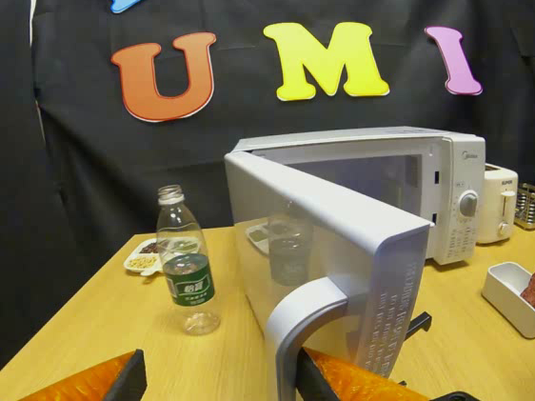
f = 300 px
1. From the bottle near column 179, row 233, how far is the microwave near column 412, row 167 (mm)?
Around 380 millimeters.
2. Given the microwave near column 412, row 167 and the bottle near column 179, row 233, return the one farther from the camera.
The microwave.
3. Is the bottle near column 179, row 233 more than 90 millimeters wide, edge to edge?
No.
